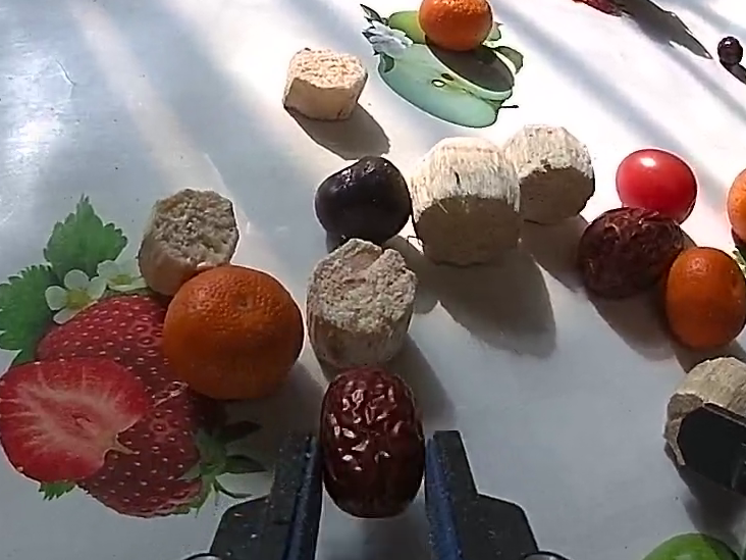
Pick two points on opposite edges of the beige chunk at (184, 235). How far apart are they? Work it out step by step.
Actual span ≈ 2.8 cm
Opposite edges: (138, 263), (233, 207)
Apparent span = sqrt((233 - 138)^2 + (263 - 207)^2) = 110 px
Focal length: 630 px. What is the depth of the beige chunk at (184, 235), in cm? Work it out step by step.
Distance from the camera = focal length * actual span / apparent span = 630 * 2.8 / 110 = 16.0 cm
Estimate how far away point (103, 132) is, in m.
0.191
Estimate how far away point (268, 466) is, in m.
0.140
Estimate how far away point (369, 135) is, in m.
0.217
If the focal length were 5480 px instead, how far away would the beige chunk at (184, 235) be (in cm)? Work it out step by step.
Distance from the camera = focal length * actual span / apparent span = 5480 * 2.8 / 110 = 139.5 cm
